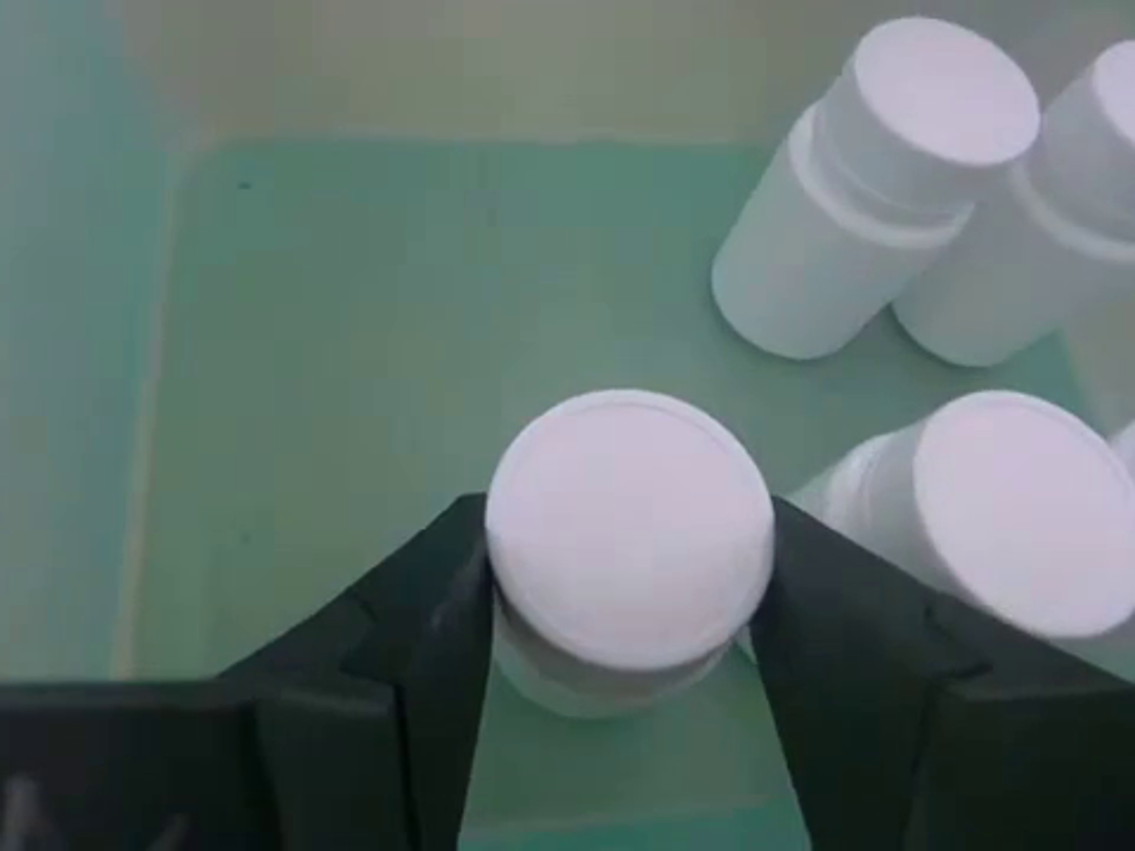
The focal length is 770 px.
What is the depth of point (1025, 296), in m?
0.17
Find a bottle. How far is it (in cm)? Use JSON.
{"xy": [921, 121], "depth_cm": 13.4}
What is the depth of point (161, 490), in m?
0.16
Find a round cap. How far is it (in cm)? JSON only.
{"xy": [630, 523], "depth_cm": 9.4}
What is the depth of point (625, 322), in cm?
19.2
